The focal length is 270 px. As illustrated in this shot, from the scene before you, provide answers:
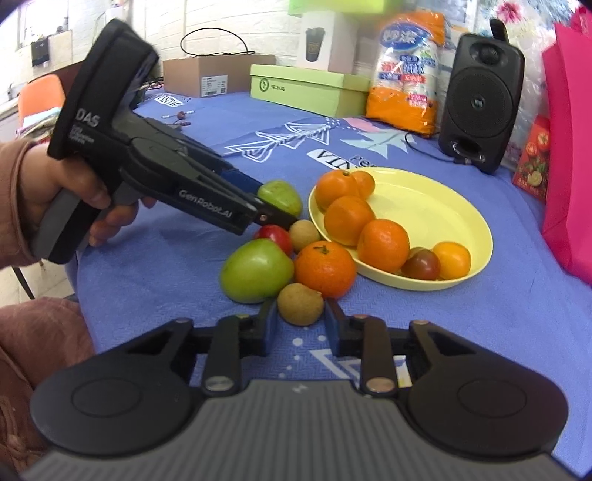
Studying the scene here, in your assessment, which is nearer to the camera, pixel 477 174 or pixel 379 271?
pixel 379 271

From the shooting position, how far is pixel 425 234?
9.67 inches

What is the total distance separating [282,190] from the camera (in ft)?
0.753

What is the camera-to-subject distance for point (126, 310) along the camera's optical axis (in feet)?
0.527

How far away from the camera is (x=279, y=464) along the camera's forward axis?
0.033 m

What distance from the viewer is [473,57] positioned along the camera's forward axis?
1.001 feet

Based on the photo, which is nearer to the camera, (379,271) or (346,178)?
(379,271)

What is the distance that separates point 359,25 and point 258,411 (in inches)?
28.19

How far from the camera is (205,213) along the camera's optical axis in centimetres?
15.2

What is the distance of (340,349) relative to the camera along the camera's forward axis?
9.7cm

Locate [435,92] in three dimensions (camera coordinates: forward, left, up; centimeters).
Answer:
(43.2, -26.6, 28.0)

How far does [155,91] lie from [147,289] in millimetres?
918

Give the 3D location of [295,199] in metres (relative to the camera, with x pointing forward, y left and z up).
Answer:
(0.233, 0.002, 0.032)

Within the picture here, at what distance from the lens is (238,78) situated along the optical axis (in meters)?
0.683

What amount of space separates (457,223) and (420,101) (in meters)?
0.304

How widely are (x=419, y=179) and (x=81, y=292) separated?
36.8 centimetres

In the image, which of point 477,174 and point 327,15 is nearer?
point 477,174

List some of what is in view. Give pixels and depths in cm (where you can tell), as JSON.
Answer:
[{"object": "green apple", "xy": [257, 274], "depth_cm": 15.9}, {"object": "red tomato", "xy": [276, 237]}, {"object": "yellow plate", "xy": [444, 200], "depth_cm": 28.7}, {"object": "brown longan", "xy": [300, 303], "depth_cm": 15.3}, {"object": "green fruit", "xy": [281, 194], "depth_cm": 22.7}, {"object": "dark cherry tomato", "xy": [422, 265], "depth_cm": 18.1}]
